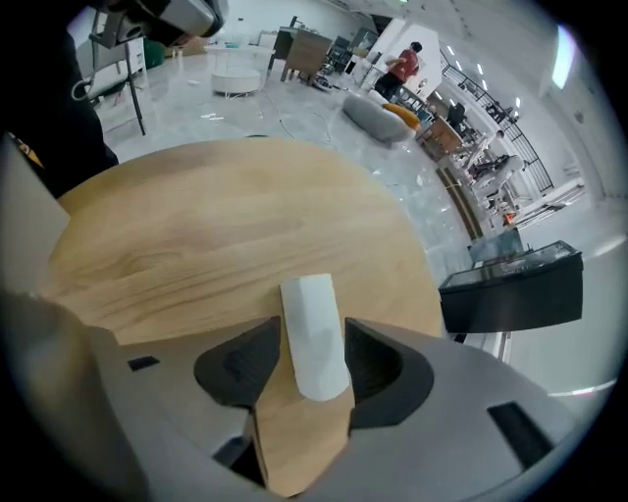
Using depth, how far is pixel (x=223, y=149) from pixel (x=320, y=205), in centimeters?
Somewhere around 15.5cm.
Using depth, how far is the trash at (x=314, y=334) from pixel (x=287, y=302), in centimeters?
Somewhere around 3.5cm.
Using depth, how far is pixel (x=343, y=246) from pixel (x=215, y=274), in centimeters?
Somewhere around 14.0cm.
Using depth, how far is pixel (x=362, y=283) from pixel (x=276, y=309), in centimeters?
Somewhere around 10.2cm.
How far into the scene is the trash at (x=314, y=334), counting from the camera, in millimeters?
About 101mm.
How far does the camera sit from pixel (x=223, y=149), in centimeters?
Depth: 16.0cm.
